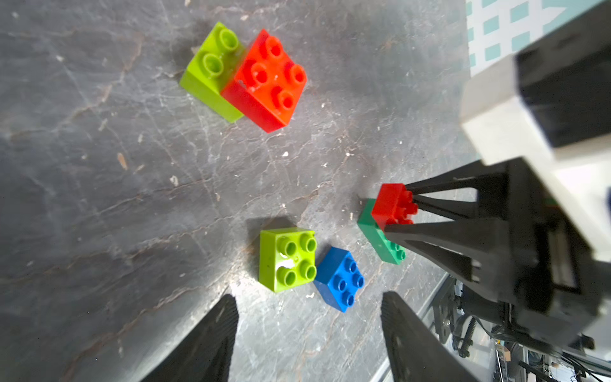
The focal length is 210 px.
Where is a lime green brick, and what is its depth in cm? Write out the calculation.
Location: (213, 65)
Endpoints: (205, 104), (244, 49)
Apparent size = sqrt((244 - 205)**2 + (104 - 49)**2) = 67 px
Actual size ~ 3.4 cm
Distance from the camera = focal length * actual size / apparent size = 210 * 3.4 / 67 = 10.7 cm
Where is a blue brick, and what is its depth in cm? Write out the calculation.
Location: (338, 281)
Endpoints: (326, 302), (351, 256)
Apparent size = sqrt((351 - 326)**2 + (302 - 256)**2) = 52 px
Actual size ~ 3.9 cm
Distance from the camera = focal length * actual size / apparent size = 210 * 3.9 / 52 = 15.8 cm
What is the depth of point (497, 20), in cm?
51.5
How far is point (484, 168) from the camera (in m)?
0.15
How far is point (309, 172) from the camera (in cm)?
16.9
